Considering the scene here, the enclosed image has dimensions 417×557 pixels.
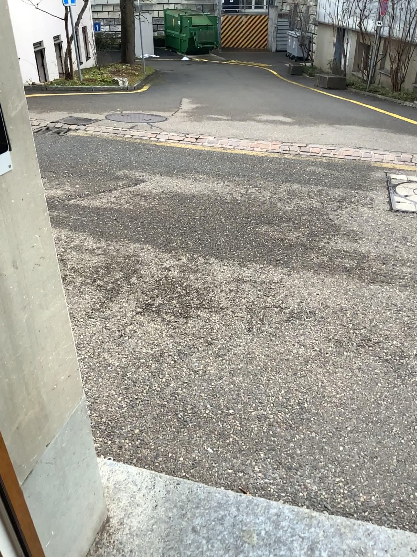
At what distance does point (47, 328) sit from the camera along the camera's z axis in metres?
1.02

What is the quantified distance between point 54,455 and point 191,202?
331cm

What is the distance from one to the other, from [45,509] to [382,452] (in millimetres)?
1367

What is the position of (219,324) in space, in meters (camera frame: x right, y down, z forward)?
(0.07, 0.30, 2.64)

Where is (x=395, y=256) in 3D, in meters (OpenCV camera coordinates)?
(1.39, -0.12, 3.43)

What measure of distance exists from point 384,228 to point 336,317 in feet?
4.90

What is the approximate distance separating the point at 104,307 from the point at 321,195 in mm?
2639

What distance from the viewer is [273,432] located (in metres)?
1.97

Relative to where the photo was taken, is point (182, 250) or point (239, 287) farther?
point (182, 250)

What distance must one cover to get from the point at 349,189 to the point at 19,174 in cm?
429

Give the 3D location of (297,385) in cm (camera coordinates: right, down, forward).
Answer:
(43, 54, 223)

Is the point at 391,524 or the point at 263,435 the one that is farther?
the point at 263,435

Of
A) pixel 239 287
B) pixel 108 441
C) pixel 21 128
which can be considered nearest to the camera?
pixel 21 128

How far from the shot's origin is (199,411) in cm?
207

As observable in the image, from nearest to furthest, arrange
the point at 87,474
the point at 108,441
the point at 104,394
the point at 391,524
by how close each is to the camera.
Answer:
the point at 87,474
the point at 391,524
the point at 108,441
the point at 104,394

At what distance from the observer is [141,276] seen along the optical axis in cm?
306

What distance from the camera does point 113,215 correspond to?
3.91 metres

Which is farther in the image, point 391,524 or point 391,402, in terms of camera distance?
point 391,402

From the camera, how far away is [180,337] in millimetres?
2525

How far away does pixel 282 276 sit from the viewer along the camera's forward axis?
3.13 metres

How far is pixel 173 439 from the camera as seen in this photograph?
6.31 feet

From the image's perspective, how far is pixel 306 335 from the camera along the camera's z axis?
2576 millimetres

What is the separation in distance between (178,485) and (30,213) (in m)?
1.13
